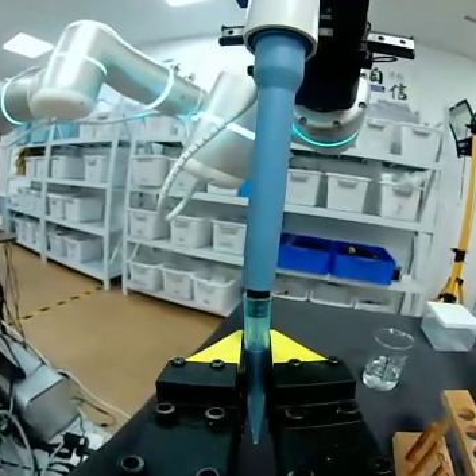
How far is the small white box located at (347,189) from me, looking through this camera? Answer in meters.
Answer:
1.759
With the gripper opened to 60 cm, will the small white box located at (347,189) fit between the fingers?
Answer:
Yes.
